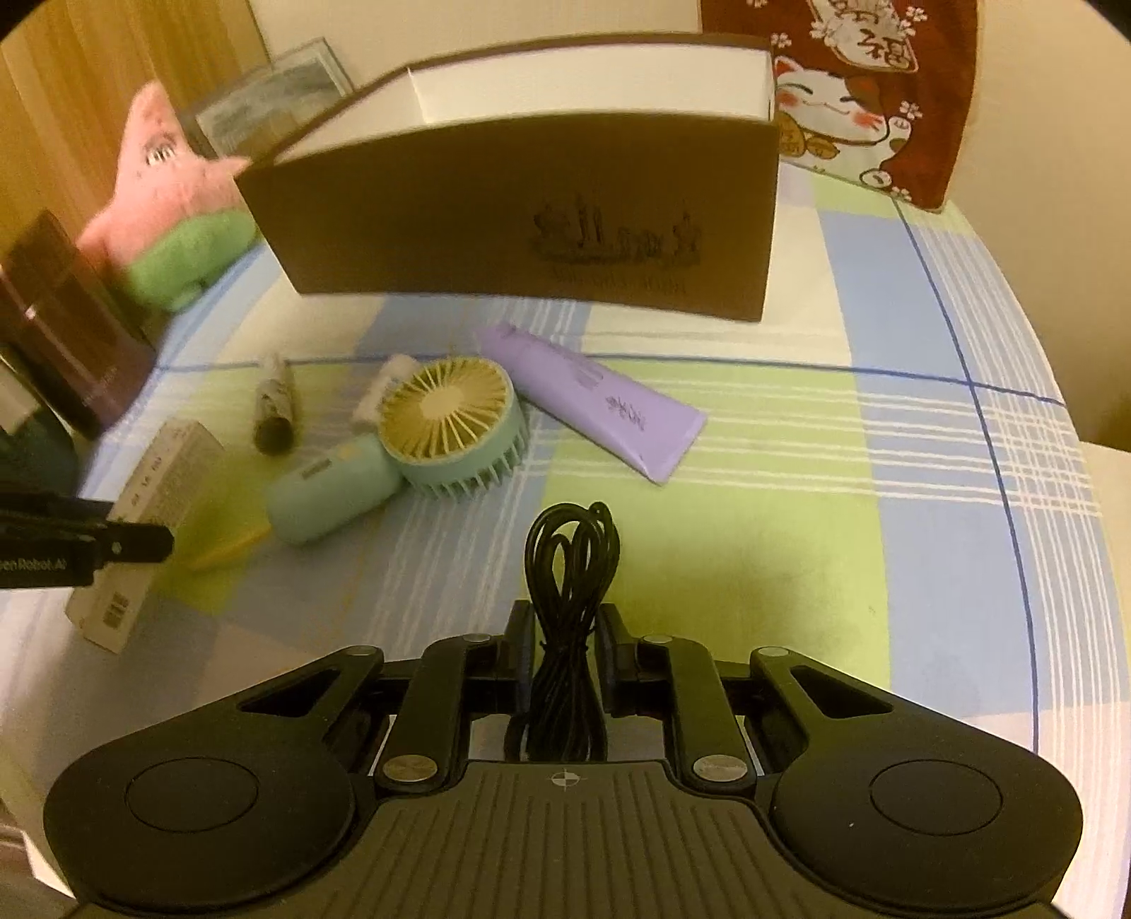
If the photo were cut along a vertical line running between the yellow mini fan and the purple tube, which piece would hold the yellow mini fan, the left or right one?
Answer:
left
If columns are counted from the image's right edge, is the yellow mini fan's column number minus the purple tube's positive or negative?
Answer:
positive
